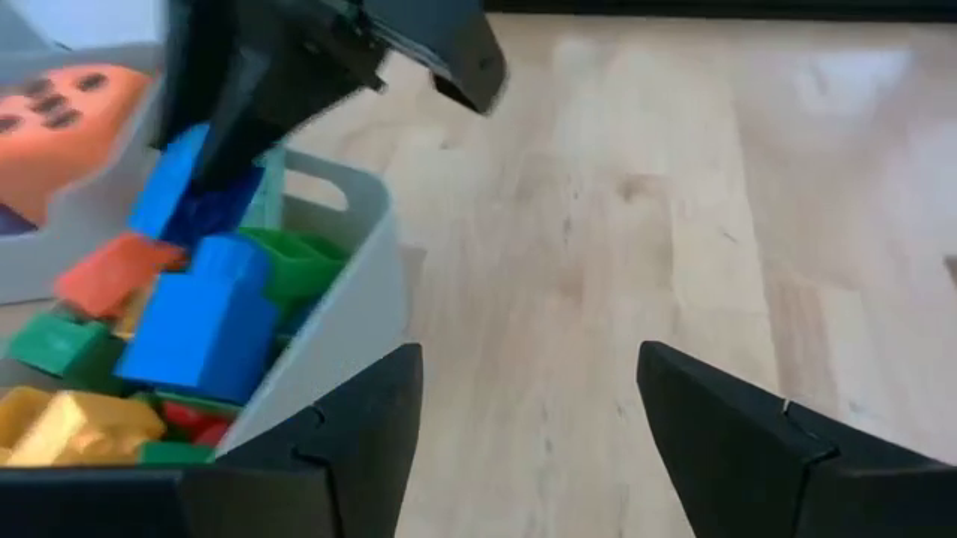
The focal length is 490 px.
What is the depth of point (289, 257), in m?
0.206
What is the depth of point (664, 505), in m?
0.202
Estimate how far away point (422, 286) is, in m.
0.278
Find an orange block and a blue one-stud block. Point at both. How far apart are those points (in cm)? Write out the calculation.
Orange block: at (121, 268), depth: about 20.7 cm
Blue one-stud block: at (198, 350), depth: about 16.0 cm
Offset across the image: about 6.7 cm
Depth offset = 20.7 - 16.0 = 4.7 cm
Straight-line distance = sqrt(offset across the image^2 + depth offset^2) = sqrt(6.7^2 + 4.7^2) = 8.2 cm
